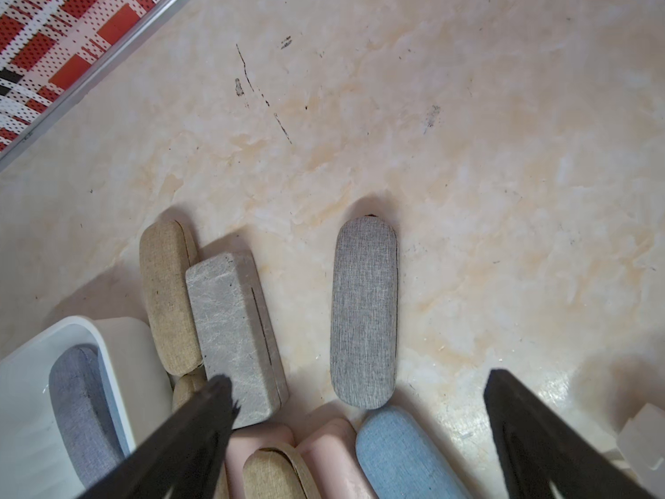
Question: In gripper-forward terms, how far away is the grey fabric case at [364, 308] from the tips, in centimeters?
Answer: 14.9

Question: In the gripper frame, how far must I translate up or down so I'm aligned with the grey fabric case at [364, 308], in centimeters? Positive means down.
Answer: 9.1

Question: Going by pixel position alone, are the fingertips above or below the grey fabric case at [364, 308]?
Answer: below

